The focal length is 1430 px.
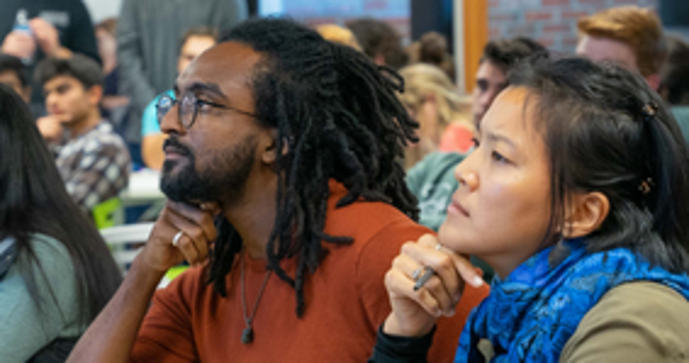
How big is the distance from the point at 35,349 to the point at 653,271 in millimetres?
1255

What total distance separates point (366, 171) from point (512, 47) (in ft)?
5.88

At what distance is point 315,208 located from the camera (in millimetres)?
2068

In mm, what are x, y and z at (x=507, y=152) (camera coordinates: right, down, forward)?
(180, -32, 1612)

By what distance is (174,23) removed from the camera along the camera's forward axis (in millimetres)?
7210

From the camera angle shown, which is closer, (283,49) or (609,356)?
(609,356)

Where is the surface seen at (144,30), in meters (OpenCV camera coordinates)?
(-1.02, -0.77, 7.25)

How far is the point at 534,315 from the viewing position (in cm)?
153

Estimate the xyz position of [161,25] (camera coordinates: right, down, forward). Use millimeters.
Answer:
(-923, -790, 7211)

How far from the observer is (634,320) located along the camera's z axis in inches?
56.8

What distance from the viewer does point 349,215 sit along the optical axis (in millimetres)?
2073

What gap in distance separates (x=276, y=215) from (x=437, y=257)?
501mm

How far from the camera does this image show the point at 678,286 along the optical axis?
1526 millimetres

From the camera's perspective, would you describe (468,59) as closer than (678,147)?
No

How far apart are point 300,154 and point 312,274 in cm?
18

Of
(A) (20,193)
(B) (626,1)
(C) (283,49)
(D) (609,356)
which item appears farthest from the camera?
(B) (626,1)

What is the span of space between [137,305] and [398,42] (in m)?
4.62

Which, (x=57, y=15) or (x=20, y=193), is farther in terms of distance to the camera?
(x=57, y=15)

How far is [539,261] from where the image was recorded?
1580mm

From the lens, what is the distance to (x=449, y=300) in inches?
63.9

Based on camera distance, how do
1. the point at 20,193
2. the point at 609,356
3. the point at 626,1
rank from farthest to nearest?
1. the point at 626,1
2. the point at 20,193
3. the point at 609,356

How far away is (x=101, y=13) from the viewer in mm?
8099

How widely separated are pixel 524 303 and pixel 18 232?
48.9 inches
